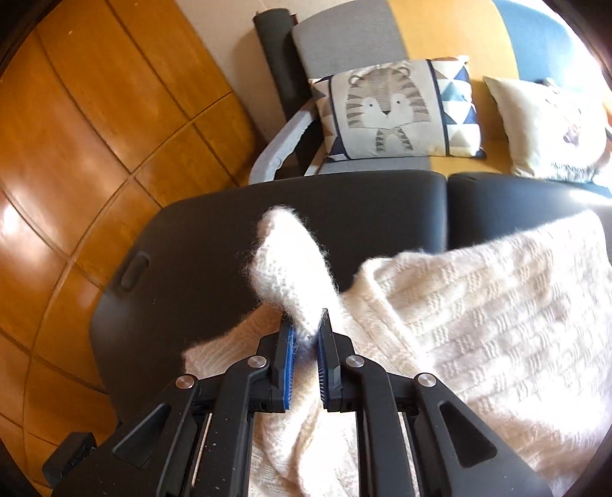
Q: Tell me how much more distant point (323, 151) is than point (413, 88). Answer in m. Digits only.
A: 0.334
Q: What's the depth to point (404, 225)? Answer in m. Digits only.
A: 0.263
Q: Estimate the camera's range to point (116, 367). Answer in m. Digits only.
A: 0.340
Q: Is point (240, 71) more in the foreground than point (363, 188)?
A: No.
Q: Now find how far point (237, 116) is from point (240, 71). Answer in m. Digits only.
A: 0.284
